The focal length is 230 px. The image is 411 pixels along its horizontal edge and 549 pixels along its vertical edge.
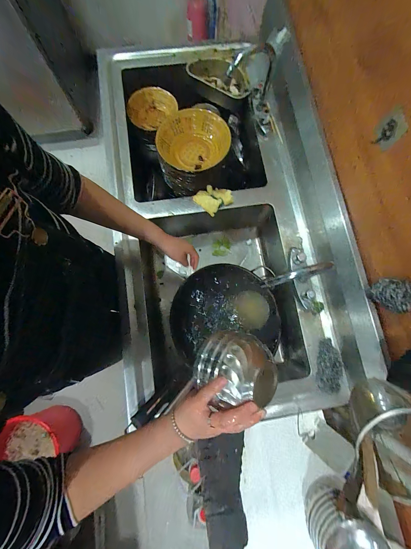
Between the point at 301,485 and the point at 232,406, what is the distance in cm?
41.7

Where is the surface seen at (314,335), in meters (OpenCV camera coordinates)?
(0.283, 0.160, 0.613)

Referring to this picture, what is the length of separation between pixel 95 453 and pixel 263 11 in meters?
1.487

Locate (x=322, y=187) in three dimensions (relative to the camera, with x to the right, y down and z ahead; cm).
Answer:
(33.0, -24.6, 66.2)

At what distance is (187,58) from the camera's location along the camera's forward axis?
0.770 meters

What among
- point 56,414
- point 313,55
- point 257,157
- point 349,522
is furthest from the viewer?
point 56,414

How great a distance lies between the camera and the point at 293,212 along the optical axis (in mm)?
668

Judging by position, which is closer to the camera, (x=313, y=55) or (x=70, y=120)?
(x=313, y=55)

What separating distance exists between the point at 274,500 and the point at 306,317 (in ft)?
1.403

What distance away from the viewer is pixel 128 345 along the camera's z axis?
60.3 centimetres

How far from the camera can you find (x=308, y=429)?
1.828 ft

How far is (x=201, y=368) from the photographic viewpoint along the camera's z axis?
374 millimetres

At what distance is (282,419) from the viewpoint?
564 millimetres

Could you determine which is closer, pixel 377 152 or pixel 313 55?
pixel 377 152

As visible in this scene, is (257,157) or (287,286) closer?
(287,286)

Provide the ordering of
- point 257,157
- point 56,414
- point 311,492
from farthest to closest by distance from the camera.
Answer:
point 56,414
point 257,157
point 311,492

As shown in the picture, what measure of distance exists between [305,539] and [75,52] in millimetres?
1829

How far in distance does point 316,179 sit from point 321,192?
0.131 feet

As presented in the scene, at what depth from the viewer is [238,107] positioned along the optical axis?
781 millimetres

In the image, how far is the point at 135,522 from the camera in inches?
44.51

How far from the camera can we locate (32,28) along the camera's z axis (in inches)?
38.43

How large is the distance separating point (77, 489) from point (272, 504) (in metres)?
0.462

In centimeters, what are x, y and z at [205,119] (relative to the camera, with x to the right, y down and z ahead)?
(-0.1, -41.9, 63.8)
